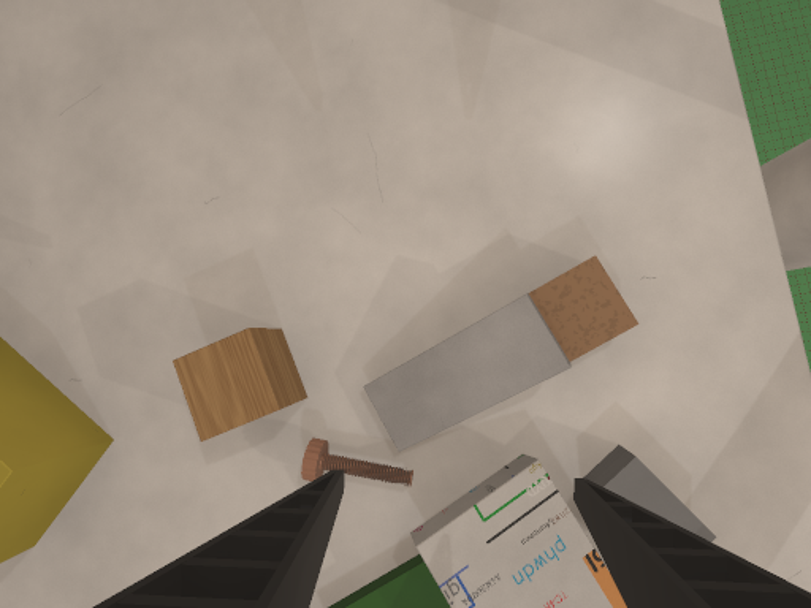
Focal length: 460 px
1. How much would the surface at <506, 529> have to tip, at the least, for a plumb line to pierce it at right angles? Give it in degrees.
15
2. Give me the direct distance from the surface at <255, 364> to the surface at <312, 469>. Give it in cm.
7
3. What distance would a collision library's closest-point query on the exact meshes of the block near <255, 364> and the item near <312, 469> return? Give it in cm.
2
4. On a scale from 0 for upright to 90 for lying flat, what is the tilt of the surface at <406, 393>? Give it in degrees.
75
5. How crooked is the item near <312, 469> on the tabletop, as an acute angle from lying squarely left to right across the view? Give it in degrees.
9
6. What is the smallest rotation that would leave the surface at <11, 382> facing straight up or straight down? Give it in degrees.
90
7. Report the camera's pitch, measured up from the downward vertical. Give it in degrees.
8
